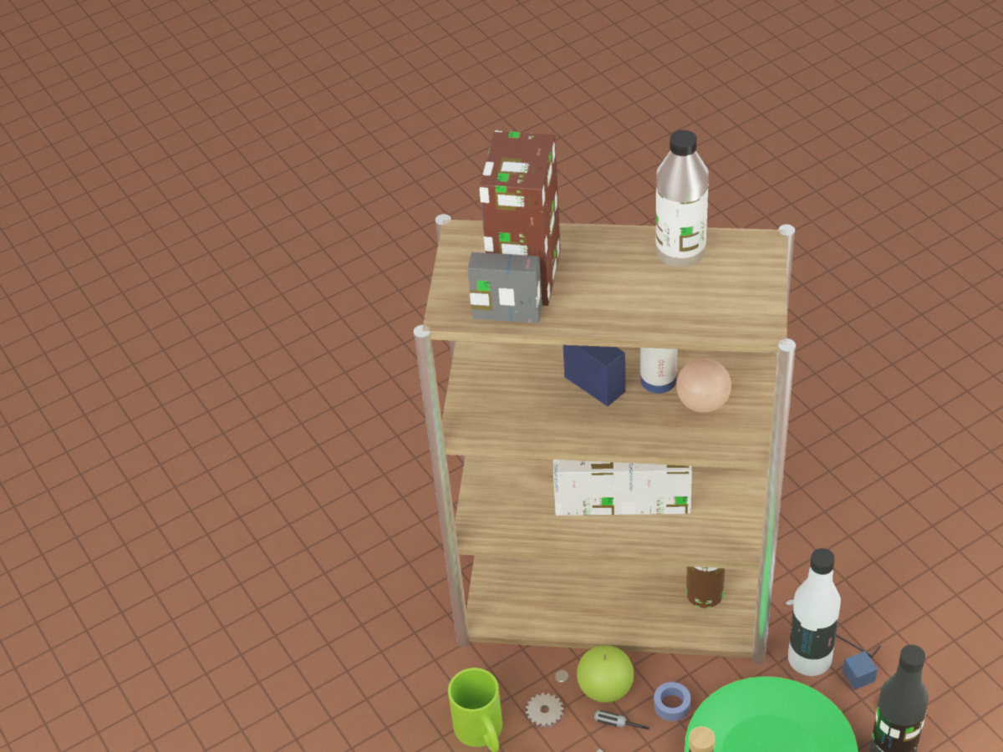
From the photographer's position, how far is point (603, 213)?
3.038 metres

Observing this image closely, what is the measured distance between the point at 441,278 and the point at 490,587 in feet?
2.032

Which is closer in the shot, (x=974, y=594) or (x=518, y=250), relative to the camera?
(x=518, y=250)

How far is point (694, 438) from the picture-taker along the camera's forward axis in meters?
2.129

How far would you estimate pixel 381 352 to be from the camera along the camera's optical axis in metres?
2.845

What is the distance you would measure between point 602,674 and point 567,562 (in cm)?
23.4

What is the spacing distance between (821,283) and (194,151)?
1172 mm

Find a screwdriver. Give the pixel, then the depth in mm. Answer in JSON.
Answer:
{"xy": [614, 719], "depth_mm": 2341}

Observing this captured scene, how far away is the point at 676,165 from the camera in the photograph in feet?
6.363

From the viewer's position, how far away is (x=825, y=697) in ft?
7.666

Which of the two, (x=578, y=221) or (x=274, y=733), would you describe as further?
(x=578, y=221)

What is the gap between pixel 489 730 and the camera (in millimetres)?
2274

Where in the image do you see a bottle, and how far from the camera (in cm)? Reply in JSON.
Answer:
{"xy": [681, 203], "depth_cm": 196.2}

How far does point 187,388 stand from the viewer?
110.84 inches

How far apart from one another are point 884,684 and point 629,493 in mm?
402

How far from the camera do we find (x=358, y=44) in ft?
11.171

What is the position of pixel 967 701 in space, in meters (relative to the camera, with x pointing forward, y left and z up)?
(2.346, -0.626, -0.438)

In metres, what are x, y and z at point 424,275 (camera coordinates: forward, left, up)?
(2.960, 0.131, 0.171)

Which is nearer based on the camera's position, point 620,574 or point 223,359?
point 620,574
